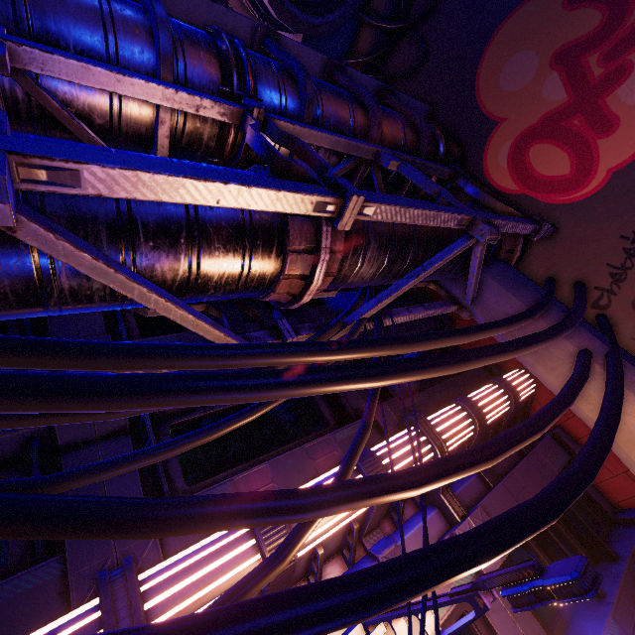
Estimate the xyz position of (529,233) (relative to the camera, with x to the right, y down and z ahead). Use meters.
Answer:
(3.90, -1.54, 5.85)

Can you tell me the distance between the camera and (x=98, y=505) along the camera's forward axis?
4.92 ft

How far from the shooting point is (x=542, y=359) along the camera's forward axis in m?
5.54

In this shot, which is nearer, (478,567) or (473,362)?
(478,567)

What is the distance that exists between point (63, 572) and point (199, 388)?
3.75 metres

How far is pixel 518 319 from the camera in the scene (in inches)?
173

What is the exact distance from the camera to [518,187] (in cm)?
696

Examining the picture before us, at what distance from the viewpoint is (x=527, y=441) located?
2.99 m

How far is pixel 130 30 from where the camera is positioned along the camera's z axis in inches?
137

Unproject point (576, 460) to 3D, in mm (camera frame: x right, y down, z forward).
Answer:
(2263, 1251, 2770)

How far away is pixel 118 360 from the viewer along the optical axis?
6.15 ft

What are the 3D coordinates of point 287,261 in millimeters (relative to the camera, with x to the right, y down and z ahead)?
(-308, -570, 3229)

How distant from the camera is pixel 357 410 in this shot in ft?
23.4

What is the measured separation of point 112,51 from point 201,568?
5.70m

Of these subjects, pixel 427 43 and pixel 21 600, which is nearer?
pixel 21 600

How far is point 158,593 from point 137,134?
520cm

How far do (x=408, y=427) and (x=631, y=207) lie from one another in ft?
19.5

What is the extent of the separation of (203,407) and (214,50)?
554cm

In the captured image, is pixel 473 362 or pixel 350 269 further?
pixel 350 269

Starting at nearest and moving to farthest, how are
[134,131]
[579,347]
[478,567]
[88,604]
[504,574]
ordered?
[478,567], [504,574], [88,604], [134,131], [579,347]

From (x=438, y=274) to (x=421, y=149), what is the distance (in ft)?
9.73

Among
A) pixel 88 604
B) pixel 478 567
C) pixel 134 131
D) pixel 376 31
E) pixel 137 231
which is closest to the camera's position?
pixel 478 567

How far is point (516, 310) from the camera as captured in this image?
5.77 m
